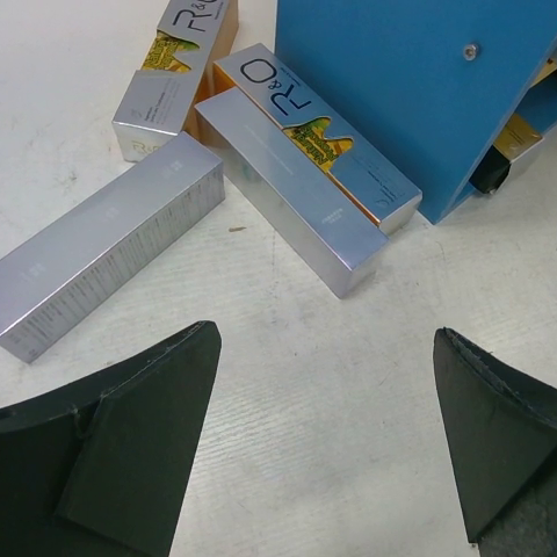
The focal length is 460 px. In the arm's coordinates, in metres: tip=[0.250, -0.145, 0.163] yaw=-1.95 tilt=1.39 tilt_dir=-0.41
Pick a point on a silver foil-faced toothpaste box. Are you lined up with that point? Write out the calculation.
Silver foil-faced toothpaste box: at (196, 31)
Where the gripper would land if it went straight down: (288, 427)
Offset right in the image: about -0.097 m
Offset up in the image: about 0.289 m
Image right, in the arm's axes = (cos(yaw), sin(yaw)) = (cos(-1.95), sin(-1.95)) = (-0.370, -0.929)
Image up, in the arm's axes = (-sin(yaw), cos(yaw)) = (0.929, -0.370)
Move = offset right * image right + offset up * image up = -0.097 * (-0.370, -0.929) + 0.289 * (0.929, -0.370) = (0.304, -0.017) m
Target = tip + move = (0.250, -0.145) + (0.304, -0.017) = (0.554, -0.162) m
Distance to move = sqrt(0.304^2 + (-0.017)^2) = 0.304 m
Lined up (within 0.02 m)? 0.304 >= 0.02, so no
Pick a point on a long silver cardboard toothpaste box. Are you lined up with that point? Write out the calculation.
Long silver cardboard toothpaste box: at (46, 284)
Where the gripper would land if it went straight down: (288, 427)
Offset right in the image: about -0.140 m
Offset up in the image: about 0.059 m
Image right, in the arm's axes = (cos(yaw), sin(yaw)) = (cos(-1.95), sin(-1.95)) = (-0.370, -0.929)
Image up, in the arm's axes = (-sin(yaw), cos(yaw)) = (0.929, -0.370)
Move = offset right * image right + offset up * image up = -0.140 * (-0.370, -0.929) + 0.059 * (0.929, -0.370) = (0.107, 0.108) m
Target = tip + move = (0.250, -0.145) + (0.107, 0.108) = (0.357, -0.037) m
Distance to move = sqrt(0.107^2 + 0.108^2) = 0.152 m
Lined up (within 0.02 m)? 0.152 >= 0.02, so no
